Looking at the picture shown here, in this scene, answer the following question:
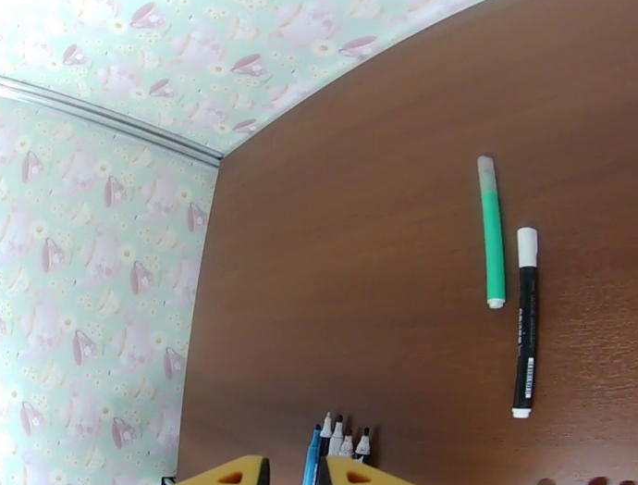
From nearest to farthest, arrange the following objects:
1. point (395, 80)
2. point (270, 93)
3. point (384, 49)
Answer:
point (395, 80) < point (384, 49) < point (270, 93)

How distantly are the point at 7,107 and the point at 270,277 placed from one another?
0.670m

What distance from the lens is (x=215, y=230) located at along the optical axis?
74.2cm

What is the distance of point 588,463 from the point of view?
0.186m

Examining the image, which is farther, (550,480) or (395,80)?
(395,80)

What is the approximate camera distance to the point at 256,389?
1.657 ft

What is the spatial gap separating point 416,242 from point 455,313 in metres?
0.084

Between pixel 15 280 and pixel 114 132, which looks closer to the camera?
pixel 15 280

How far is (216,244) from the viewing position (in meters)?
0.726

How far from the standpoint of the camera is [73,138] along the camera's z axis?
66.9cm

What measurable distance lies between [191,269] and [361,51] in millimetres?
556

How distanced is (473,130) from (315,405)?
33.8 cm

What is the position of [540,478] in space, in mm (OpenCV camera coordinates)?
(168, 169, 210)

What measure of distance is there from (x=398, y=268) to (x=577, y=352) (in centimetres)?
19.8

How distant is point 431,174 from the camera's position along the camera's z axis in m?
0.381

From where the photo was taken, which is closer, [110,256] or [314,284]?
[314,284]

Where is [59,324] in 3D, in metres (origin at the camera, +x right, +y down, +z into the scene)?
(-0.488, 0.146, 0.600)

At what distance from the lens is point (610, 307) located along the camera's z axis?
0.702 ft

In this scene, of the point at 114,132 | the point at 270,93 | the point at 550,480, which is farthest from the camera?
the point at 114,132

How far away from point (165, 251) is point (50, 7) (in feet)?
1.833

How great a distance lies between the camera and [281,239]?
1.835 feet

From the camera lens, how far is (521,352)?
250 millimetres

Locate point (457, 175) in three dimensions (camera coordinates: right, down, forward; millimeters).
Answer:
(133, -66, 357)
